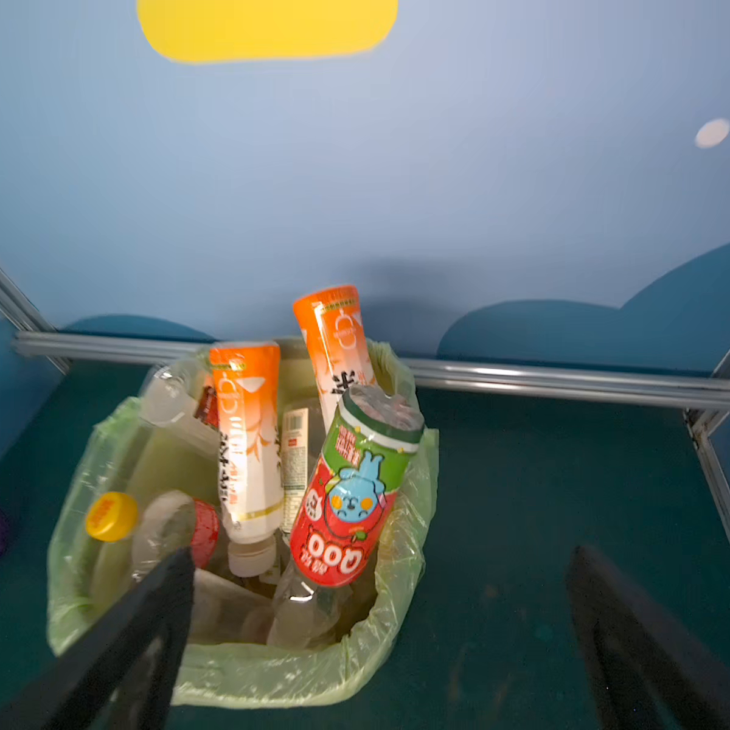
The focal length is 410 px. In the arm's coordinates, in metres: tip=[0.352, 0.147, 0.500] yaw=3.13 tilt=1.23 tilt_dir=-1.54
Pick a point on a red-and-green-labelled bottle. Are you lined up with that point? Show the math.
Red-and-green-labelled bottle: pixel (350, 499)
Going straight down, the gripper lands at: (419, 713)
Offset right in the picture ≈ -0.030 m
Offset up in the picture ≈ 0.083 m
Picture right, in the arm's axes = (cos(yaw), sin(yaw)) = (cos(3.13), sin(3.13)) = (-1.000, 0.012)
Picture up, in the arm's axes = (-sin(yaw), cos(yaw)) = (-0.012, -1.000)
Move = offset right × picture right + offset up × picture up = -0.030 × (-1.000, 0.012) + 0.083 × (-0.012, -1.000) = (0.029, -0.083) m
New position = tip + move = (0.352, 0.147) + (0.029, -0.083) = (0.381, 0.064) m
Distance to move = √(0.029² + (-0.083)²) = 0.088 m
Lined up (within 0.02 m)? 0.088 ≥ 0.02, so no
